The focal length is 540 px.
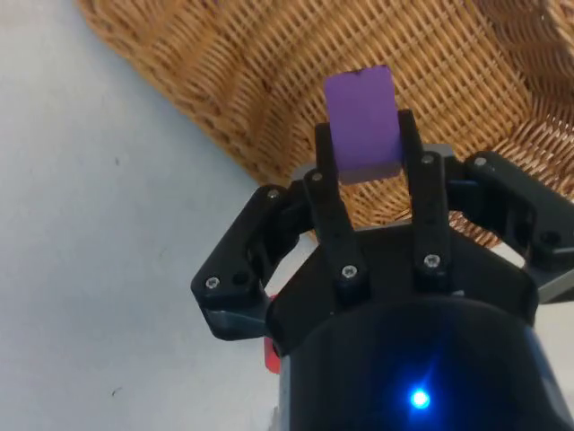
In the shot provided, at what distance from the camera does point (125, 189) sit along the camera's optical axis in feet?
1.254

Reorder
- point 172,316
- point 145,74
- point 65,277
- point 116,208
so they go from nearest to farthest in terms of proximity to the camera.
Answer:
point 145,74, point 116,208, point 65,277, point 172,316

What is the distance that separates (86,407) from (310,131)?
343 mm

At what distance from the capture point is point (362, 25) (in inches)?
12.59

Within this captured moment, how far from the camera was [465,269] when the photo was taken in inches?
5.38

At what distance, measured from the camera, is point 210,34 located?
1.011ft

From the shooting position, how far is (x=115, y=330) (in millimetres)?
459

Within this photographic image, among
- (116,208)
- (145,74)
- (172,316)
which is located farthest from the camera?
(172,316)

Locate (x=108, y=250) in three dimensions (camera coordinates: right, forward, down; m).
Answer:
(-0.135, 0.412, 0.019)

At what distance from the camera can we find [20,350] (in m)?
0.461

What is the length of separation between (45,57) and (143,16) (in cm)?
8.6

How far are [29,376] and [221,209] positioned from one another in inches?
9.52

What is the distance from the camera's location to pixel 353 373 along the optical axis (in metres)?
0.108

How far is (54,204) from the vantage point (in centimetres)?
38.4

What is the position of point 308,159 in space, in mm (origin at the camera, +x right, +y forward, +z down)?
(13, 353, -43)

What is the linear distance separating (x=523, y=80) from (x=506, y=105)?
0.018 m

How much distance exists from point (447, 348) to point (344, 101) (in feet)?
0.379

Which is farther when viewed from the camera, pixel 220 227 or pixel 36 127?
pixel 220 227

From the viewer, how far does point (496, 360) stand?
4.24 inches

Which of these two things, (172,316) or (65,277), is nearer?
(65,277)

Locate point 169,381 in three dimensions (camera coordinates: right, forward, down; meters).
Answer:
(-0.109, 0.501, 0.143)

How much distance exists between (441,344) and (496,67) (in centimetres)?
28.1

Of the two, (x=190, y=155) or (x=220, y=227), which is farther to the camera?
(x=220, y=227)
